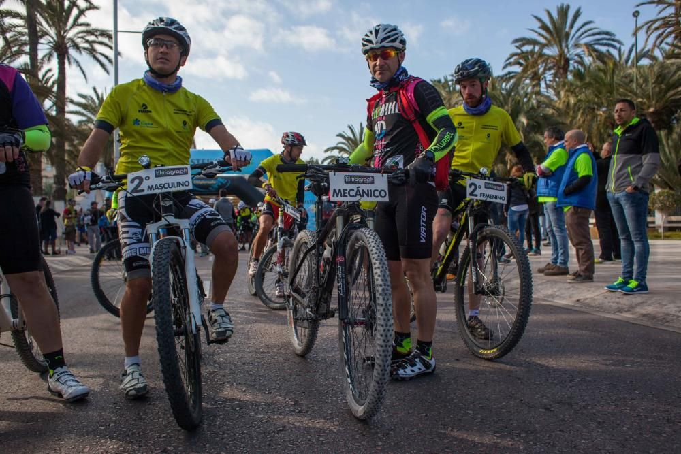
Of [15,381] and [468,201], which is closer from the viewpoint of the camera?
[15,381]

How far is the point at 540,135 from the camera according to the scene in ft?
105

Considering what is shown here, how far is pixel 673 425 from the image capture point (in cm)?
269

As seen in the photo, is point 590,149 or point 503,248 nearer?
point 503,248

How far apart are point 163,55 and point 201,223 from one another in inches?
41.3

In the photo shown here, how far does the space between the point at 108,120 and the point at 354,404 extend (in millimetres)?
2178

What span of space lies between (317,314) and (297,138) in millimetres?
3812

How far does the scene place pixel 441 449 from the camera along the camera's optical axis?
2.47 m

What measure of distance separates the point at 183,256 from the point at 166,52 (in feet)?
4.33

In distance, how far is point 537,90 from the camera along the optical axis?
34.2 meters

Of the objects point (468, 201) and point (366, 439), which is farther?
point (468, 201)

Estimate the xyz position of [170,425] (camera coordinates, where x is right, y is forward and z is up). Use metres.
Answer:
(-0.82, 2.80, -0.96)

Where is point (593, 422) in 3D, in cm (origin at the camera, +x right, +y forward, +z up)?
(120, 276, -93)

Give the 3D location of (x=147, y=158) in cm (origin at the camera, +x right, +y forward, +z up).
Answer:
(-103, 310, 36)

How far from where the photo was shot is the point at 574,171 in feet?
25.7

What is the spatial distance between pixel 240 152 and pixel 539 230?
1120cm

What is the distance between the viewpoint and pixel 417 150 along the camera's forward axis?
381 cm

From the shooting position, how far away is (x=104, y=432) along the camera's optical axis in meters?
2.72

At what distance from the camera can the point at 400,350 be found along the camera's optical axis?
375 cm

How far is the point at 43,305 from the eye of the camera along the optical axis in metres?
3.34

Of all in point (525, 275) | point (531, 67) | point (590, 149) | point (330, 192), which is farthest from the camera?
point (531, 67)

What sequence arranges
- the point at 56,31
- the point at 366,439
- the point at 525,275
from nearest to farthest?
the point at 366,439 < the point at 525,275 < the point at 56,31

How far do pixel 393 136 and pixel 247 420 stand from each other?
6.55ft
